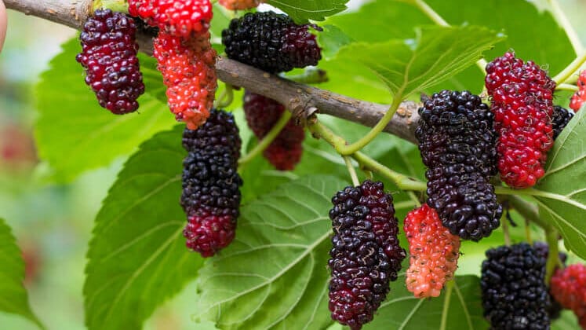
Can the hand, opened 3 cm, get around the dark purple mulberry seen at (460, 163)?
Yes.
